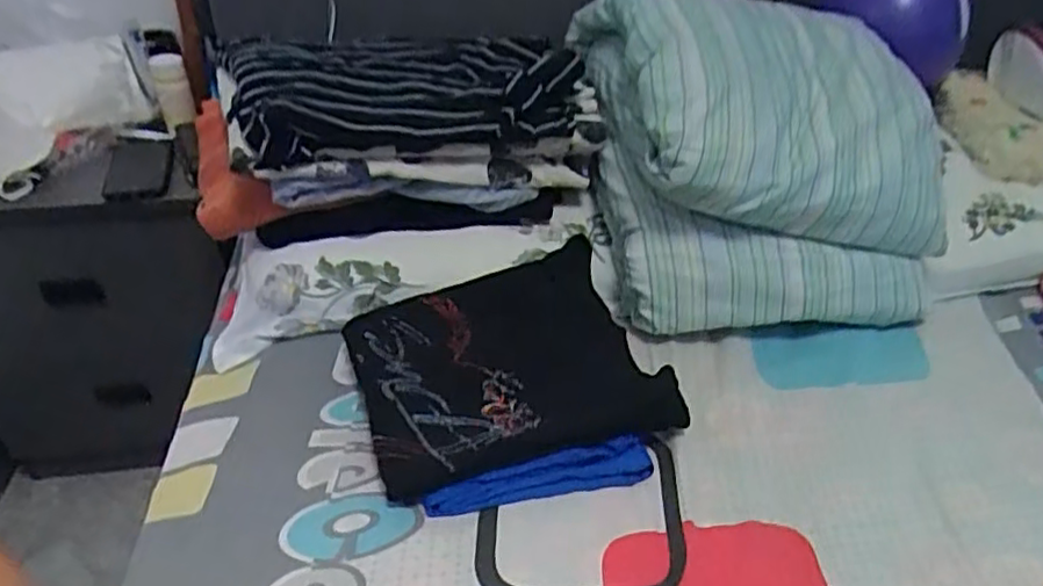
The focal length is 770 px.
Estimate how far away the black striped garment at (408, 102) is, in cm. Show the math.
Opposite edges: (222, 102), (593, 100)
Physical span ≈ 41.3 cm
Apparent span = √((593 - 222)² + (102 - 100)²) = 371 px
Distance = focal length × physical span / apparent span = 770 × 41.3 / 371 = 85.7 cm
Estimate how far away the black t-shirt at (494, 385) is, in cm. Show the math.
Opposite edges: (372, 452), (673, 367)
Physical span ≈ 30.9 cm
Apparent span = √((673 - 372)² + (452 - 367)²) = 313 px
Distance = focal length × physical span / apparent span = 770 × 30.9 / 313 = 76.0 cm
